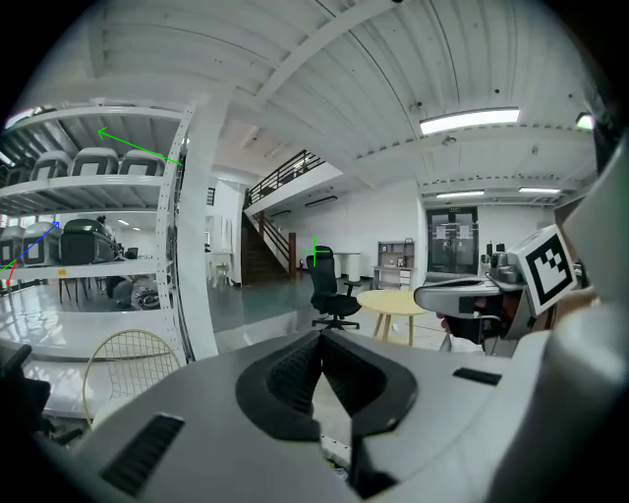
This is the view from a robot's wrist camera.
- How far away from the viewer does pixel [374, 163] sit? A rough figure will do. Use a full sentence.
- Seen from the camera, pixel [374, 163] lies at a depth of 2.4 m.
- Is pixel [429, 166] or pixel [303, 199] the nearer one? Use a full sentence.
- Comparing pixel [429, 166] with pixel [303, 199], the nearer to the camera is pixel [429, 166].
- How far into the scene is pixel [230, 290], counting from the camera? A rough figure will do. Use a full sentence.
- The camera is separated from pixel [230, 290] by 2.7 m.
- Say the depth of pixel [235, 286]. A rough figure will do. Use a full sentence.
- From the lens, pixel [235, 286] is about 3.0 m away.
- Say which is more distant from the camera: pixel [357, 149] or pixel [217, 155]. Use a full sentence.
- Depth comparison of pixel [357, 149] and pixel [217, 155]: the farther is pixel [217, 155].
